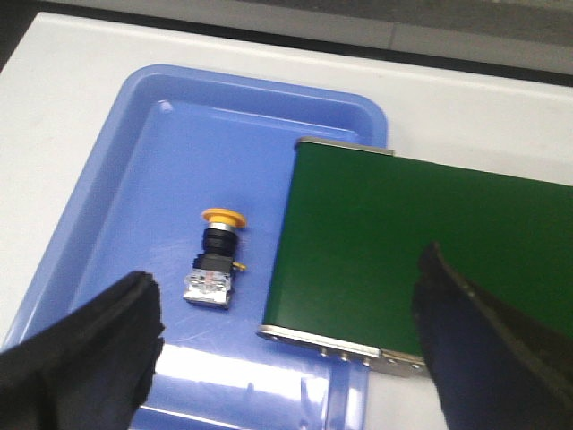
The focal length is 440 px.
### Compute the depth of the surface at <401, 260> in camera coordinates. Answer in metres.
I'd say 0.312 m.

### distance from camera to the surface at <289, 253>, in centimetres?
Somewhere near 31.3 cm.

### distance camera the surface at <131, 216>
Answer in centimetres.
Estimated at 39.6 cm.

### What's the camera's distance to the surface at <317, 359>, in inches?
Its depth is about 13.4 in.

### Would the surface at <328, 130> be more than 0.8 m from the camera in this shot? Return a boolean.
False

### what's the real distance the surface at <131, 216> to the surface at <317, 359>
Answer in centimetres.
roughly 20.4 cm

